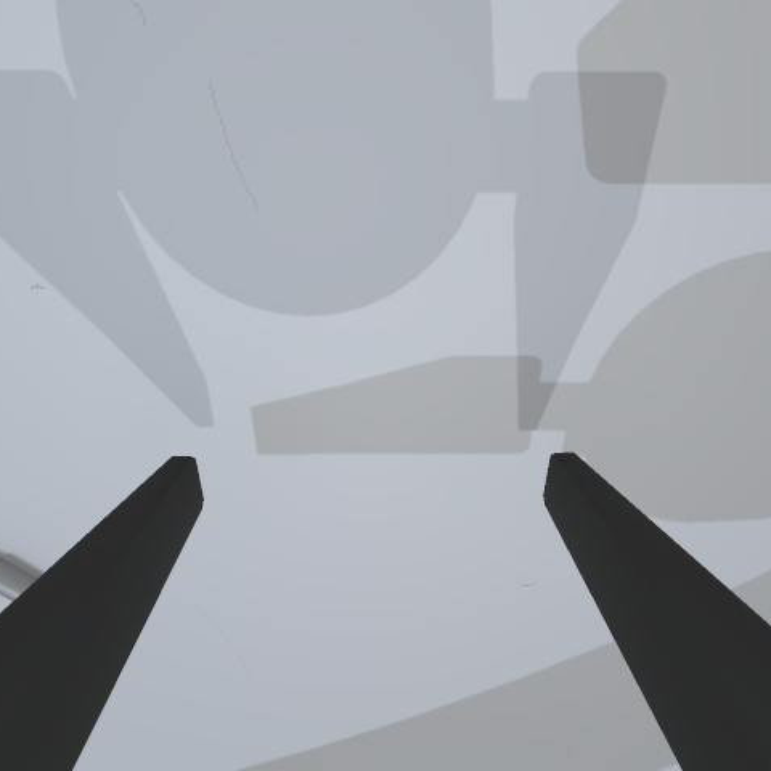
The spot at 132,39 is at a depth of 3.5 inches.
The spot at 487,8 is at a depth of 3.3 inches.
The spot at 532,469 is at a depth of 5.1 inches.
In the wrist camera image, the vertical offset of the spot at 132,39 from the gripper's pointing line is 3.6 inches up.
